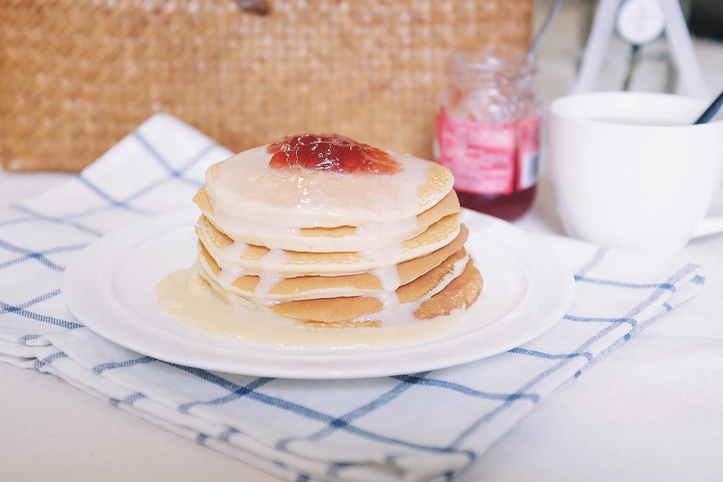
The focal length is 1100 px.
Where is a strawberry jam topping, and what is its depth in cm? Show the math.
Position in the image: (331, 155)
Endpoints: (268, 148), (395, 161)
Size in pixels = sqrt((395 - 268)^2 + (161 - 148)^2) = 128 px
Actual size ≈ 6.2 cm
Depth = focal length * actual size / size in pixels = 1100 * 6.2 / 128 = 53.3 cm
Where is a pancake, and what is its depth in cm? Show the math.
Position in the image: (333, 236)
Endpoints: (199, 219), (466, 252)
Size in pixels = sqrt((466 - 199)^2 + (252 - 219)^2) = 269 px
Actual size ≈ 12.6 cm
Depth = focal length * actual size / size in pixels = 1100 * 12.6 / 269 = 51.5 cm
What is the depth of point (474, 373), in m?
0.489
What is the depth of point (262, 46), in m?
0.764
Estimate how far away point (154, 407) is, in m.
0.462
